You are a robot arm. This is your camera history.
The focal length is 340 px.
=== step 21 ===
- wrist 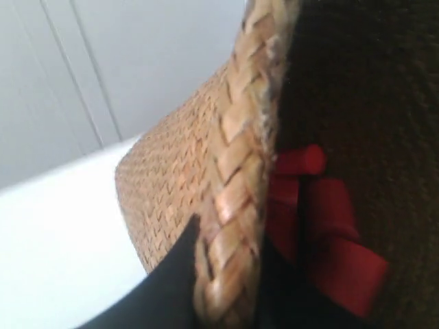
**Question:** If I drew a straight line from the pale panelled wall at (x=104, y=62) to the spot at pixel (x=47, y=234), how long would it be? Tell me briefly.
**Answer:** Roughly 29.3 cm in a straight line.

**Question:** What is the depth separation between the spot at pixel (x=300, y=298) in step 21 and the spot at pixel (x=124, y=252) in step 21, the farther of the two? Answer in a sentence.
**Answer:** That's about 41.6 cm.

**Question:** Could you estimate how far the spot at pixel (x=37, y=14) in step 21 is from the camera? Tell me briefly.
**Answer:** 50.7 cm from the camera.

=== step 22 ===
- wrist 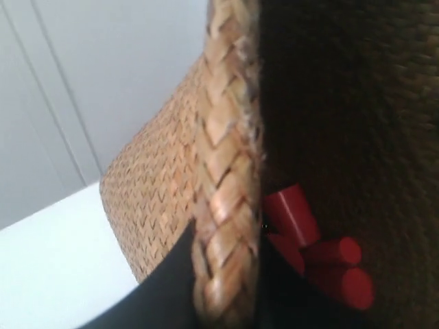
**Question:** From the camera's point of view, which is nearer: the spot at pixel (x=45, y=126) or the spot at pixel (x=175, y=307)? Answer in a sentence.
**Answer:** That would be the spot at pixel (x=175, y=307).

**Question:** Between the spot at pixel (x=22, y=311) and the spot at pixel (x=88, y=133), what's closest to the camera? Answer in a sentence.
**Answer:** The spot at pixel (x=22, y=311) is nearer.

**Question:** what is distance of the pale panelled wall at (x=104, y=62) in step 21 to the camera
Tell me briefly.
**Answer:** 57.7 cm.

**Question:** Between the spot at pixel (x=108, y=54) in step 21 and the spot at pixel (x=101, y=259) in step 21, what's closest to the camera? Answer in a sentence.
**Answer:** I'd say the spot at pixel (x=101, y=259) in step 21.

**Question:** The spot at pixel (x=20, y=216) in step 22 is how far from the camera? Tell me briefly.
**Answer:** Roughly 66.0 cm from the viewpoint.

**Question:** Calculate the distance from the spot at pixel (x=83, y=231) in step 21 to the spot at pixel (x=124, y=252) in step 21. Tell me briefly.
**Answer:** ~8.6 cm

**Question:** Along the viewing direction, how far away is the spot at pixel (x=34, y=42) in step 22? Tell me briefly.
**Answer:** Looks like 53.7 cm.

